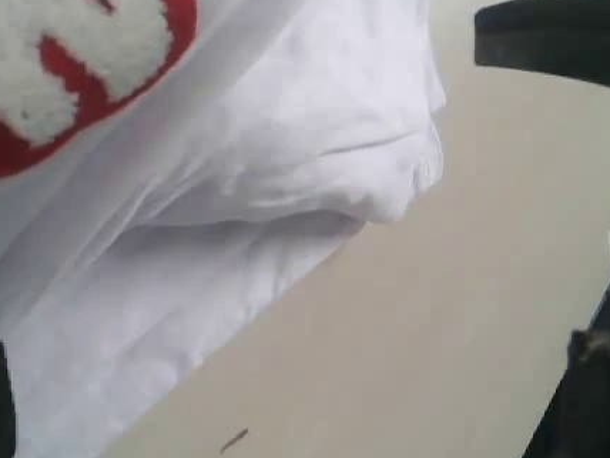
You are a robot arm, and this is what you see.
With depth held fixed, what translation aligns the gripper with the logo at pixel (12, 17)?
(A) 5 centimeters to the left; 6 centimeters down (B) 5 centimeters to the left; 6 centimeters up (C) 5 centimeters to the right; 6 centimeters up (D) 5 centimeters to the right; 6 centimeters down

B

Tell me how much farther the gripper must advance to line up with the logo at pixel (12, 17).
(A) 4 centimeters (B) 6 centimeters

A

